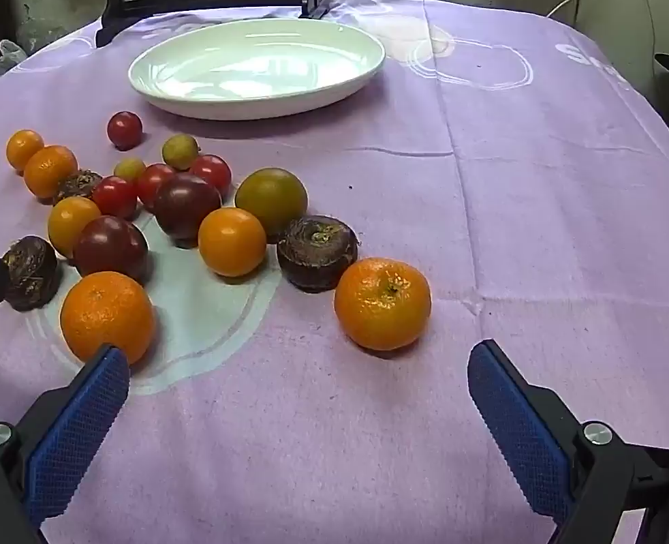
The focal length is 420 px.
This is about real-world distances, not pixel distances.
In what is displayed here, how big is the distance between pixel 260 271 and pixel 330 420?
91 mm

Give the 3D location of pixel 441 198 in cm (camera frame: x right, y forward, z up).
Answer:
(7.0, 26.4, 4.6)

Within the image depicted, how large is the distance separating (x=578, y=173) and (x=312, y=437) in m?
0.27

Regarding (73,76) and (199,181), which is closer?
(199,181)

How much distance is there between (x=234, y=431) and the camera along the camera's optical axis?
6.37 inches

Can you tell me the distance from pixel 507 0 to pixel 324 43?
869 millimetres

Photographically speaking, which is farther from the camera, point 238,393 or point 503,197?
point 503,197

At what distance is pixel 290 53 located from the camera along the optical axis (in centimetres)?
42.5

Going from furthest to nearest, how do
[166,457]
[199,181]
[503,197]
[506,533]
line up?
[503,197] > [199,181] > [166,457] > [506,533]

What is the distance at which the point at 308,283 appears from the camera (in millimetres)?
207

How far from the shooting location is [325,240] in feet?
0.69

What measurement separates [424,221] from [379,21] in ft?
1.30

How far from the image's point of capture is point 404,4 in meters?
0.56

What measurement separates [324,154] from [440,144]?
9.1 cm

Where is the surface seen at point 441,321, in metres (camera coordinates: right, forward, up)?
(0.052, 0.200, -0.025)

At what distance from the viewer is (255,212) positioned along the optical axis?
0.734 ft

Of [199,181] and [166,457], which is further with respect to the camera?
[199,181]

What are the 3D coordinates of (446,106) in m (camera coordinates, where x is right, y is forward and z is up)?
(0.103, 0.348, 0.146)

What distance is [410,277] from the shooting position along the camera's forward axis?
18.1 centimetres

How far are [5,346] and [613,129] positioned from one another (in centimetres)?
51.3

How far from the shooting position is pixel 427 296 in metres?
0.18

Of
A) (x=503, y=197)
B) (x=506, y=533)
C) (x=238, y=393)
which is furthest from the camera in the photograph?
(x=503, y=197)

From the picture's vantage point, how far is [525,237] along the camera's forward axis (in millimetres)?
237
